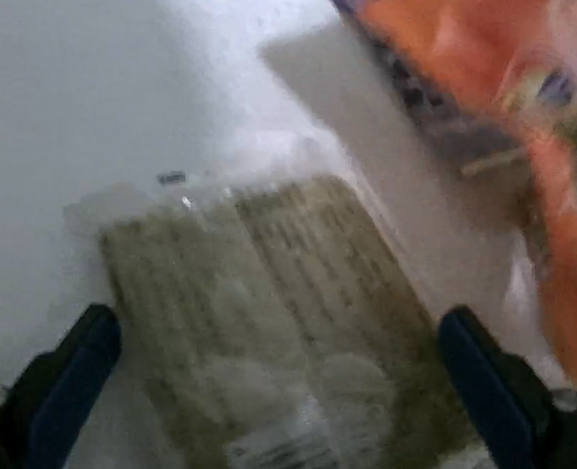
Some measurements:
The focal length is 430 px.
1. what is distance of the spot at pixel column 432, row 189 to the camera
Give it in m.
about 0.177 m
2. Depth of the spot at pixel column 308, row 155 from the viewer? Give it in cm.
about 17.0 cm
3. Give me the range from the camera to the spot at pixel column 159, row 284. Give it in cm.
about 11.1 cm
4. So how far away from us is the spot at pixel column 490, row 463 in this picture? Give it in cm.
about 12.0 cm
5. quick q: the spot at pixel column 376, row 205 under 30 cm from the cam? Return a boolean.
true
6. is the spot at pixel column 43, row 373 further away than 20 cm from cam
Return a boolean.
false
